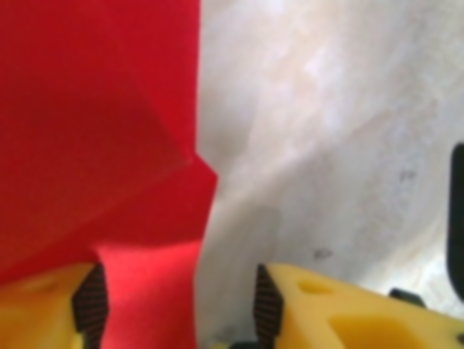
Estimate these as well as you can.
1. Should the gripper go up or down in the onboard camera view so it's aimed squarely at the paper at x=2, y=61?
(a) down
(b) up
b
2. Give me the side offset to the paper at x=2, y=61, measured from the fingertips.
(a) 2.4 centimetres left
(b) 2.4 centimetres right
a
